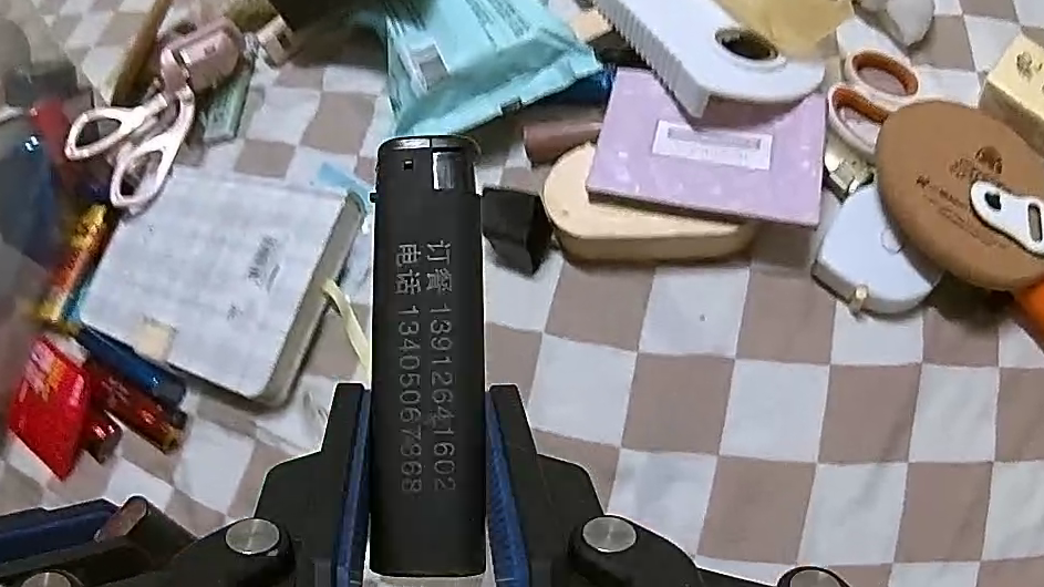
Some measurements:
Pulled directly away from the camera, would the blue packet at <473, 48> lead the way ahead of the dark cylinder at <430, 493>?

yes

Suppose a leash fixed at the camera lets a toy go as far as the blue packet at <473, 48> at most. Could the toy get to the dark cylinder at <430, 493>?

yes

